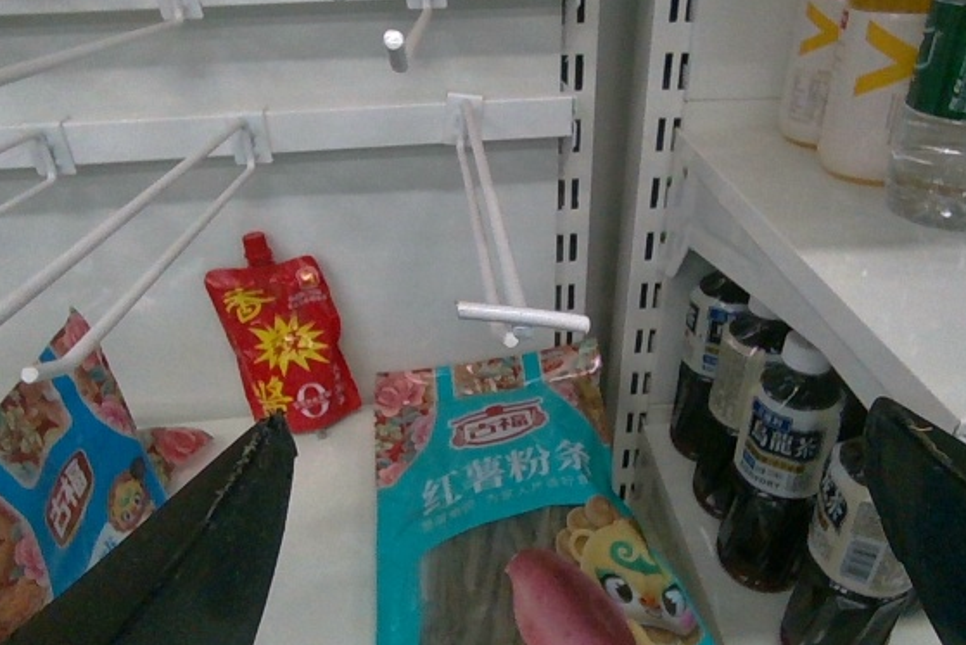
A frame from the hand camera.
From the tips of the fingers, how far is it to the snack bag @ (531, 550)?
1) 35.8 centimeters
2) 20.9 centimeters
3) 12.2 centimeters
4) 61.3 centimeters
1
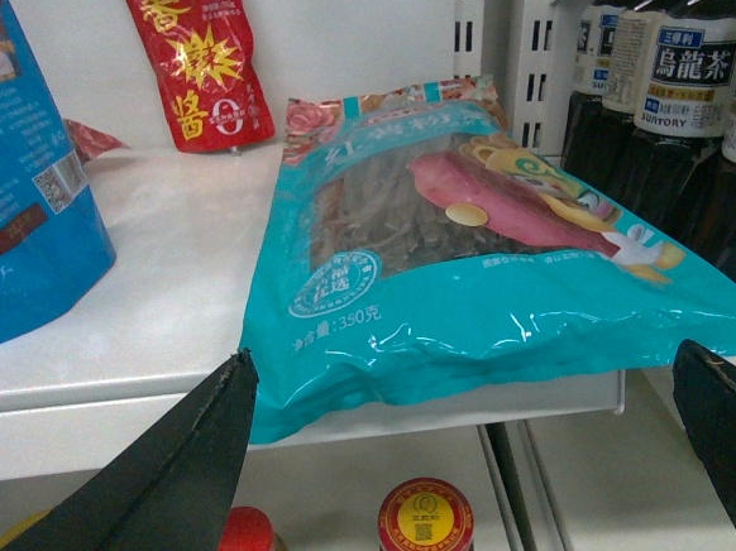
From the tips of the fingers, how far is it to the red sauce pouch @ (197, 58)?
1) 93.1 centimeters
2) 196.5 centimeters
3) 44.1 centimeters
3
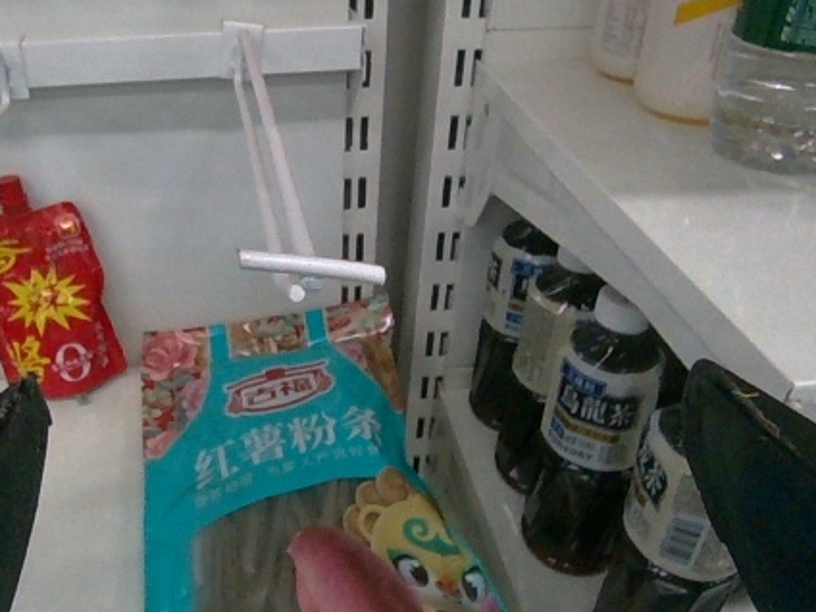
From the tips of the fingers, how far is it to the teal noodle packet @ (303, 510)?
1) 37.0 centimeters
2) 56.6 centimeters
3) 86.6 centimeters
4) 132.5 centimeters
1
